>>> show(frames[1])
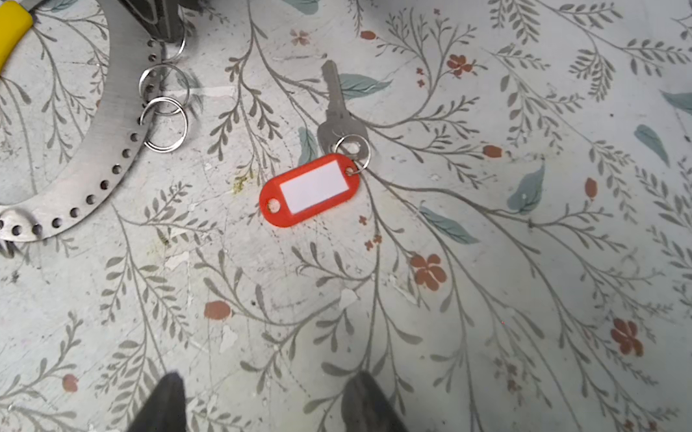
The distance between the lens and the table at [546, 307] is 22.1 cm.
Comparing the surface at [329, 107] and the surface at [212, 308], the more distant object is the surface at [329, 107].
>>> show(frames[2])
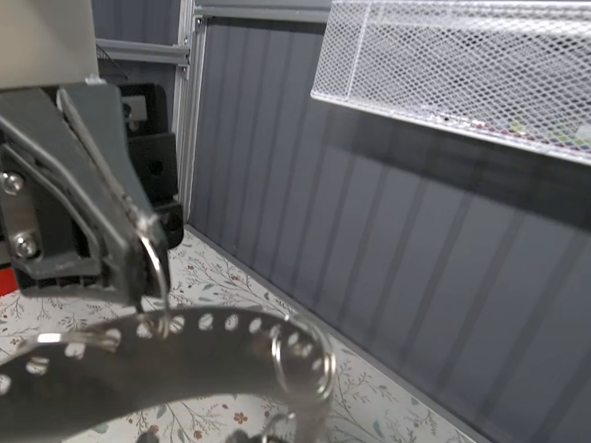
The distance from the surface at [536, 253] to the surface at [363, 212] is 22.0 cm.
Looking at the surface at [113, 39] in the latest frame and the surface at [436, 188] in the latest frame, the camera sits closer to the surface at [436, 188] in the latest frame.
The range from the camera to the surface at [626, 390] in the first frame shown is 22.1 cm.
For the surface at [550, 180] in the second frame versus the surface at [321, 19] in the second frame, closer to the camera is the surface at [550, 180] in the second frame.
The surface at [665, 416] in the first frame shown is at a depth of 22.2 cm.
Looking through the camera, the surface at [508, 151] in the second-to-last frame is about 23.6 cm away.
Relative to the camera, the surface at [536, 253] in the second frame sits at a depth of 53.3 cm.
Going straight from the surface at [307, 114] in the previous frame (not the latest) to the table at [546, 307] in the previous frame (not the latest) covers 13.5 cm.
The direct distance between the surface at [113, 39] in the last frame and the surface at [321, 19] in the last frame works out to 41.0 cm.
